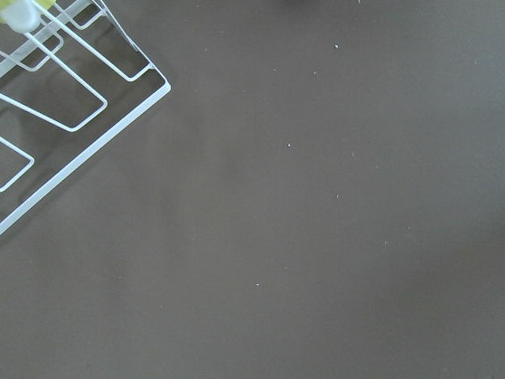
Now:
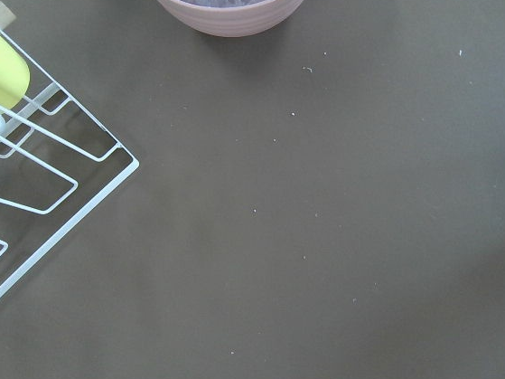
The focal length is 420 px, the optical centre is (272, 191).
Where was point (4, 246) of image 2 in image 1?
[30, 161]
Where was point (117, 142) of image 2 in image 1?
[150, 63]
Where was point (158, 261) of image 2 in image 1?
[186, 189]
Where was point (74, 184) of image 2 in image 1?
[104, 103]
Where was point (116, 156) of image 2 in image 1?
[148, 77]
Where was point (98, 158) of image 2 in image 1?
[130, 78]
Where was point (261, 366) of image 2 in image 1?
[285, 300]
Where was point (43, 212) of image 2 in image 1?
[71, 129]
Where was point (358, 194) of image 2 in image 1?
[398, 136]
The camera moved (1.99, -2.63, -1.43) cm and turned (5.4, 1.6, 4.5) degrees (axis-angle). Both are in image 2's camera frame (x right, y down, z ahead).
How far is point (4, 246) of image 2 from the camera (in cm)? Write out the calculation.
In image 1: (30, 161)
Lens distortion: small
Corrected for the turn = (30, 161) rotated by (-5.4, -1.6, -4.5) degrees = (14, 220)
Parallax in y = 220 − 246 = -26 px
Pixels from centre = 220 − 191 = 29 px
Depth = (focal length × move down − pixels from centre × move ahead) / parallax = (420 × (-2.63) − 29 × (-1.43)) / (-26) = (-1104.6 − (-41.47)) / (-26) = -1063.13 / (-26) = 40.9 cm
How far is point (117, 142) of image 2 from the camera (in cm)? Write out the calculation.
In image 1: (150, 63)
Lens distortion: small
Corrected for the turn = (150, 63) rotated by (-5.4, -1.6, -4.5) degrees = (132, 114)
Parallax in y = 114 − 142 = -28 px
Pixels from centre = 114 − 191 = -77 px
Depth = (focal length × move down − pixels from centre × move ahead) / parallax = (420 × (-2.63) − (-77) × (-1.43)) / (-28) = (-1104.6 − 110.11) / (-28) = -1214.71 / (-28) = 43.4 cm
